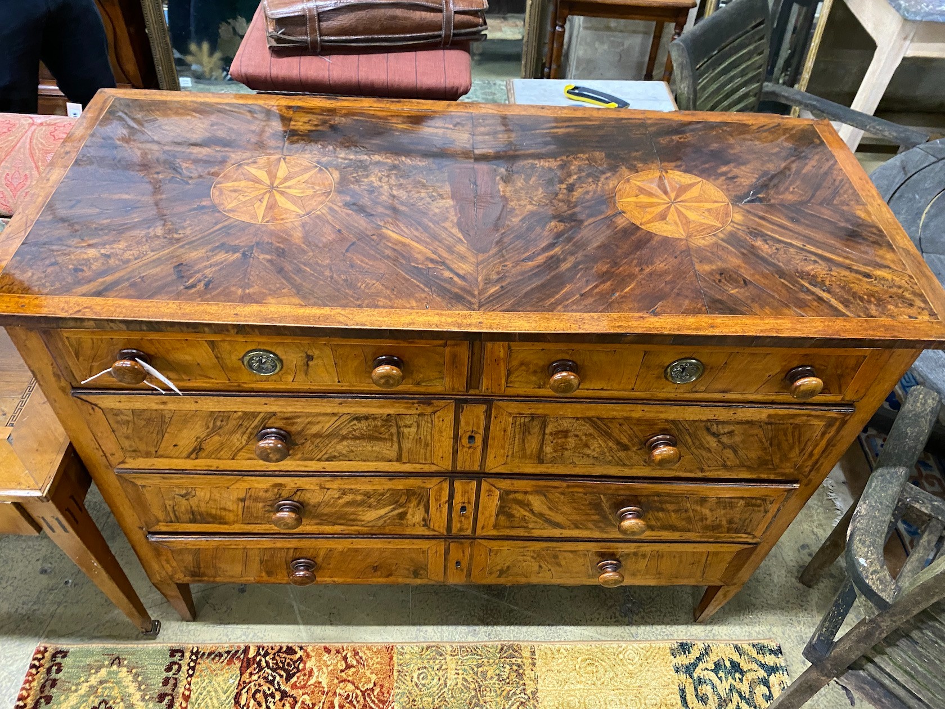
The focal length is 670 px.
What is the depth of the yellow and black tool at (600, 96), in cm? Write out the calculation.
Edge pixels: (564, 89), (629, 105)
Physical span across the line of sight: about 19.7 cm
Span in pixels = sqrt((629 - 564)^2 + (105 - 89)^2) = 67 px
Depth = focal length * physical span / span in pixels = 670 * 19.7 / 67 = 197.0 cm
